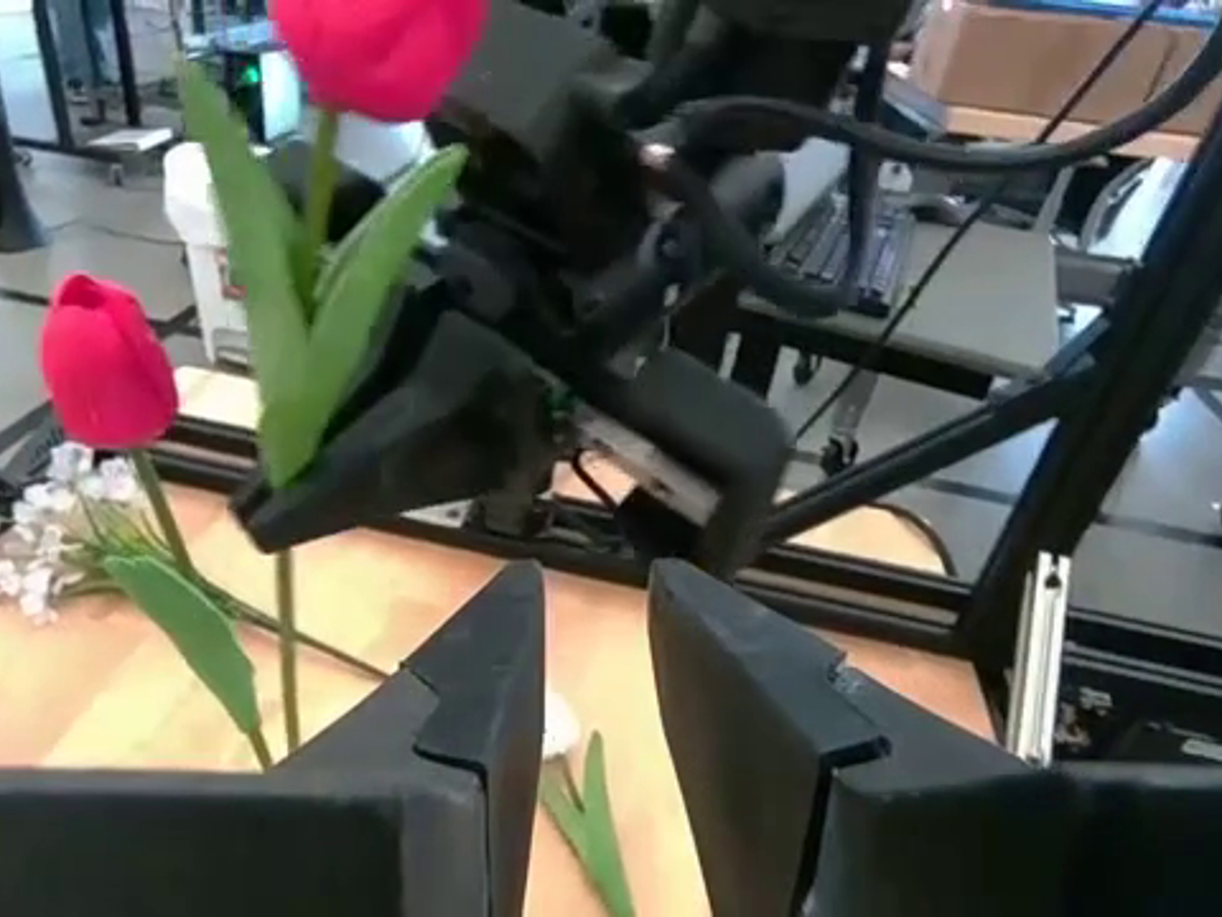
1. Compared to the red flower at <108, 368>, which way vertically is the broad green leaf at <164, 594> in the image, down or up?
Down.
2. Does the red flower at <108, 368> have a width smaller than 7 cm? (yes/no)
Yes.
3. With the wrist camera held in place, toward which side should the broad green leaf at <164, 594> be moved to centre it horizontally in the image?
Right.
